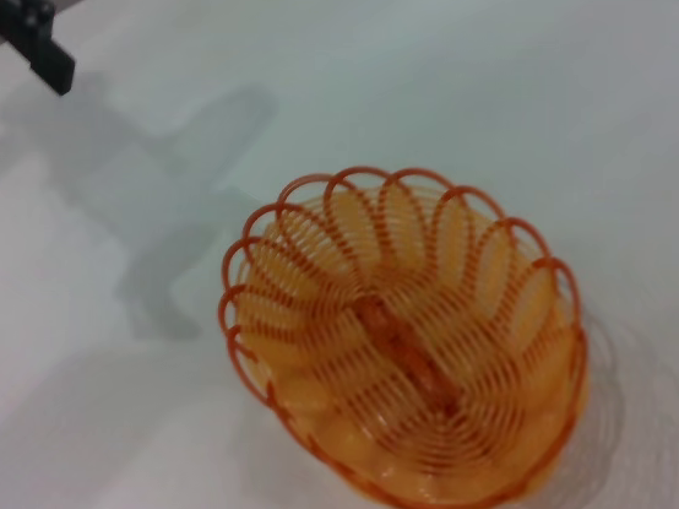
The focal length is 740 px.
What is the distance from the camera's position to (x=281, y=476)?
0.333 meters

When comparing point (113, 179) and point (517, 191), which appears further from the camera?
point (113, 179)

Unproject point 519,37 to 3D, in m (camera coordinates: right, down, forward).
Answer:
(0.124, -0.149, 0.509)

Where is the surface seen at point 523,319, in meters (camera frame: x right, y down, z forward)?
(0.082, 0.029, 0.328)

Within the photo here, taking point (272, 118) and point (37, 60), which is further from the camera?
point (272, 118)

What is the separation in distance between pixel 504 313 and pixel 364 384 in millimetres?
71

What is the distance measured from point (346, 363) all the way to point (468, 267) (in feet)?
0.243

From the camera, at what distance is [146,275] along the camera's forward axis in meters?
0.440

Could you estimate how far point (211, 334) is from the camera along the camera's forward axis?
398 millimetres

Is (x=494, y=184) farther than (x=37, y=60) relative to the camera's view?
Yes

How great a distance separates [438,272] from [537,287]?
53 millimetres

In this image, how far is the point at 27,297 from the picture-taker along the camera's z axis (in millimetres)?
451

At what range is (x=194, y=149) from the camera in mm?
511

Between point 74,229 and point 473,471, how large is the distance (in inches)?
12.10

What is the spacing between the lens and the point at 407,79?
507 millimetres

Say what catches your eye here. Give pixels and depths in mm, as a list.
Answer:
- basket [408, 336]: 345 mm

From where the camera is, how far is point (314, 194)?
449mm

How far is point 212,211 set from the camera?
46.4 cm
